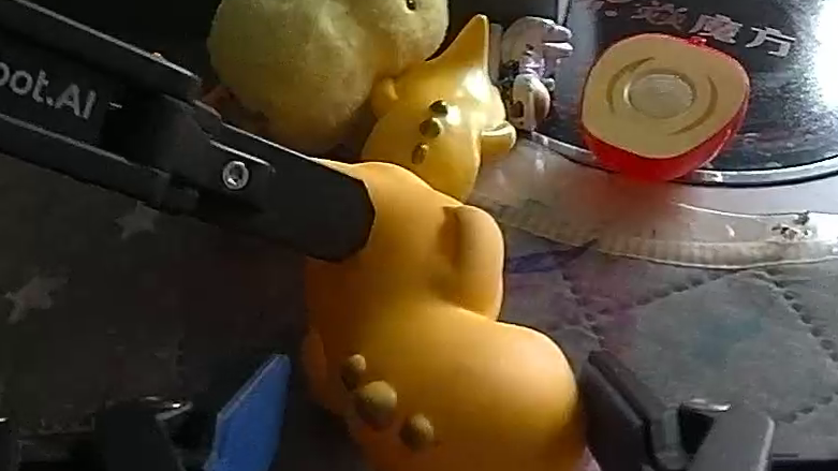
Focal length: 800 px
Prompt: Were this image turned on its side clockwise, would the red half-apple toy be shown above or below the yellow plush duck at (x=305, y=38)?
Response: below

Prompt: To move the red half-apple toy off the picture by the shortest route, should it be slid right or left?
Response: right

